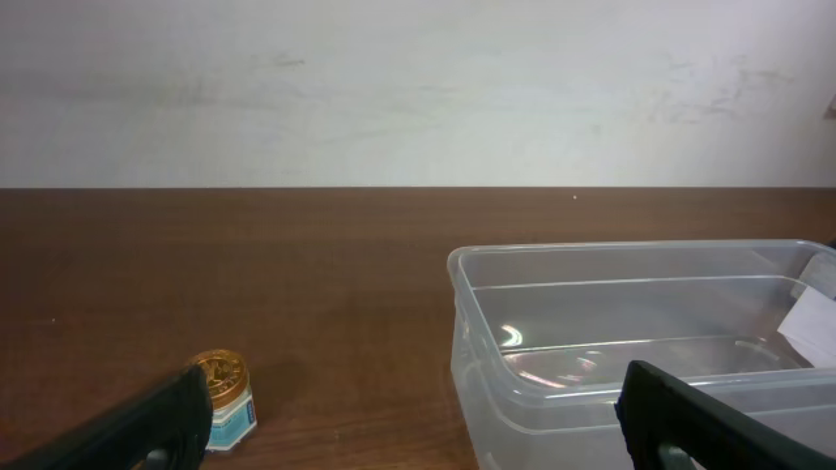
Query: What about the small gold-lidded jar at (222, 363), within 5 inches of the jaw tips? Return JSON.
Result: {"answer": false}
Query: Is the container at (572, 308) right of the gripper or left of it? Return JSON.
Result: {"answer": "right"}
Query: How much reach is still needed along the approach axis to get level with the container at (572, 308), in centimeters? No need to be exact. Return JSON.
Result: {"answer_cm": 20}
